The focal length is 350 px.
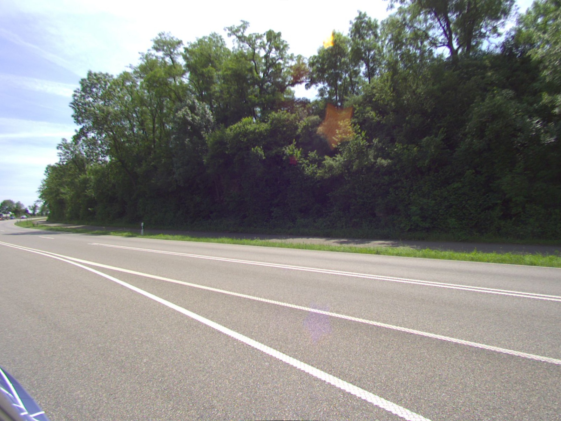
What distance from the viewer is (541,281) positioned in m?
7.24

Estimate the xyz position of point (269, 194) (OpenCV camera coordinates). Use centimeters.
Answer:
(-85, -121, 2755)

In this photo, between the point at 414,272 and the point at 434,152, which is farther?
the point at 434,152

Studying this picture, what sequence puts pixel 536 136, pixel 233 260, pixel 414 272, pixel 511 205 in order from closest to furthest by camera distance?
pixel 414 272, pixel 233 260, pixel 536 136, pixel 511 205

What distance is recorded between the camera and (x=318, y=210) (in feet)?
81.1

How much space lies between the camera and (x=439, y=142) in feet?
59.1

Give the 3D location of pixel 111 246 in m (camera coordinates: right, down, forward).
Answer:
(-8.64, 1.80, 18.04)

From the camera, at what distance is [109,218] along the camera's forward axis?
5153 centimetres

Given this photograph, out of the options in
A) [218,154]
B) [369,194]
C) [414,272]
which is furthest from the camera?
[218,154]

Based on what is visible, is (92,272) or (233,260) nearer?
(92,272)

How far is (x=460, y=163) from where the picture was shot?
18.5 metres

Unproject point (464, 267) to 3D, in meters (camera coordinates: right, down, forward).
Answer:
(4.79, 1.45, 9.03)

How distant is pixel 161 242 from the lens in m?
20.4

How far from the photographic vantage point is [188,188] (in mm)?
35719

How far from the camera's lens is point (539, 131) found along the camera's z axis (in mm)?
15741

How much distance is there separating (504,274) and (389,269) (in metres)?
2.53

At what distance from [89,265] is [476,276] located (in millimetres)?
10891

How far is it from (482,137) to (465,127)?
43.4 inches

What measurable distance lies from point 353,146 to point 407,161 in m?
3.70

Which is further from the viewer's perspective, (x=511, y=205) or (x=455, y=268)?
(x=511, y=205)

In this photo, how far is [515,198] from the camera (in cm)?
1670

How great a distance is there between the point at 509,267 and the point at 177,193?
107ft

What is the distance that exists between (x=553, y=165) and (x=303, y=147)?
645 inches
